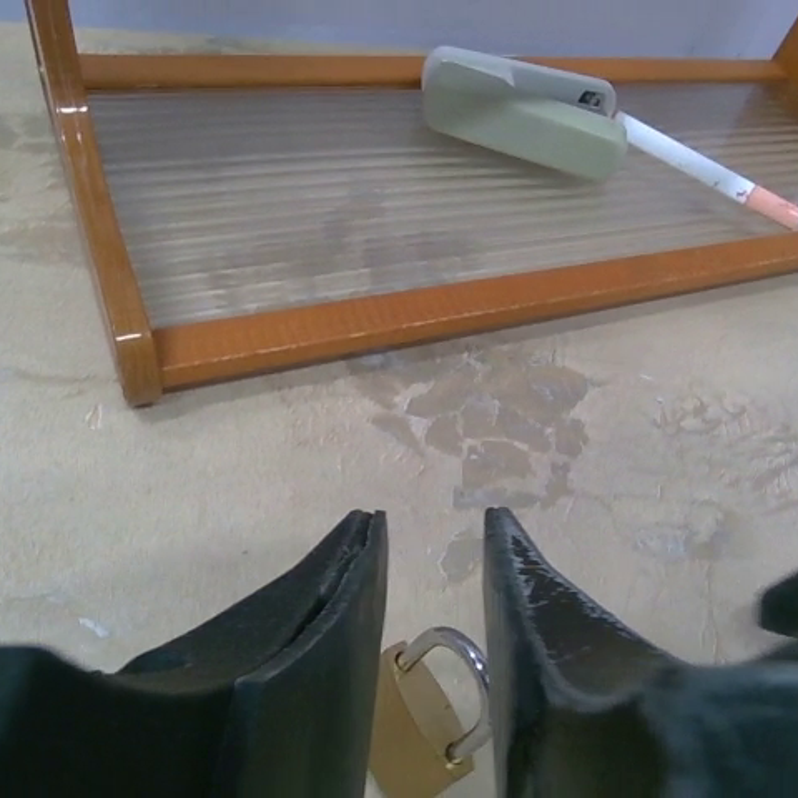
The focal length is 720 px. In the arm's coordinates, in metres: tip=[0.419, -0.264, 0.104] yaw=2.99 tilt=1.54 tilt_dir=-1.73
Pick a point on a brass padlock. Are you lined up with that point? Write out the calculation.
Brass padlock: pixel (423, 748)
Spot straight below the gripper: (371, 678)
Gap right in the picture ≈ 0.015 m
Gap up in the picture ≈ -0.021 m
Picture right, in the arm's axes = (cos(yaw), sin(yaw)) = (cos(2.99), sin(2.99)) = (-0.989, 0.151)
Picture up, in the arm's axes = (-sin(yaw), cos(yaw)) = (-0.151, -0.989)
Move = gap right · picture right + gap up · picture up = 0.015 · (-0.989, 0.151) + (-0.021) · (-0.151, -0.989) = (-0.012, 0.023) m
Target = tip + move = (0.419, -0.264) + (-0.012, 0.023) = (0.407, -0.241) m
Length of the move = √((-0.012)² + 0.023²) = 0.026 m
Lined up (within 0.02 m)? 0.026 ≥ 0.02, so no
